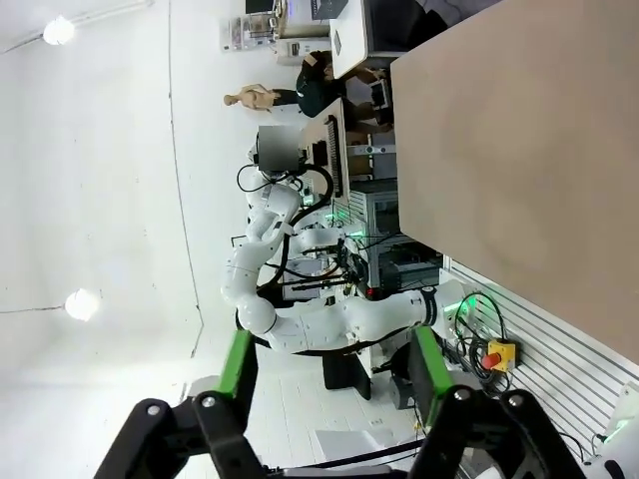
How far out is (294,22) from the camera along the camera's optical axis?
3440 mm

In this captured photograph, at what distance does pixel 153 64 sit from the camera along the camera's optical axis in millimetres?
3941

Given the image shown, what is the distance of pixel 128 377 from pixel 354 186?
3.439 m

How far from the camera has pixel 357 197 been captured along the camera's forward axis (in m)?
2.235

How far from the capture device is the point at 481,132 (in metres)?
0.717

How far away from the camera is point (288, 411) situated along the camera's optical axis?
3292mm

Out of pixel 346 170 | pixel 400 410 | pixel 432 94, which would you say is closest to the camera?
pixel 432 94

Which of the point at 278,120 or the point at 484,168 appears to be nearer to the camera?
the point at 484,168

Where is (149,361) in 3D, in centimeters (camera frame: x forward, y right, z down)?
(401.0, -214.2, 144.8)

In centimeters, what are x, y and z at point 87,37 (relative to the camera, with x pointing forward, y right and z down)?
(360.2, -319.0, -283.9)

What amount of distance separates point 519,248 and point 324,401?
126.81 inches

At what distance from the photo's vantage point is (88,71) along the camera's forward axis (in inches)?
146.73

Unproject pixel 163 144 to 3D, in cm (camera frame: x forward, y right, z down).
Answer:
(420.4, -201.5, -129.2)

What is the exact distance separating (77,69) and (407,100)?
4826mm

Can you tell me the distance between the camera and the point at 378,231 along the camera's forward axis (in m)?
2.171

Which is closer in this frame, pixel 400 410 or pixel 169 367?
pixel 400 410

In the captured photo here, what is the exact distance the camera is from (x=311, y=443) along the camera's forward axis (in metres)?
2.900

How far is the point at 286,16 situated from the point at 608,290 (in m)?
3.890

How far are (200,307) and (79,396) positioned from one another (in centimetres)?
206.8

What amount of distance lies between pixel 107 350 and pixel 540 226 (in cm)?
504.5

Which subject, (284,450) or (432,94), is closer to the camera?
(432,94)

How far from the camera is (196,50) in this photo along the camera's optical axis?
4034 millimetres

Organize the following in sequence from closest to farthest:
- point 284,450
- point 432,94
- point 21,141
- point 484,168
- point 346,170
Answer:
point 484,168 → point 432,94 → point 346,170 → point 284,450 → point 21,141
